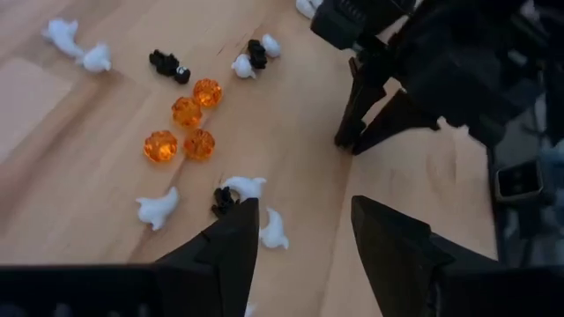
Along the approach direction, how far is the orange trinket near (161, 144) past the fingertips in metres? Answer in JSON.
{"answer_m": 0.098}

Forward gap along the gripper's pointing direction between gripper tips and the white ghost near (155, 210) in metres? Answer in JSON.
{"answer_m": 0.068}

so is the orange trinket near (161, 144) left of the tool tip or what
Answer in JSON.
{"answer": true}

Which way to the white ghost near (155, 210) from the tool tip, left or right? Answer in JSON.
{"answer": "left"}

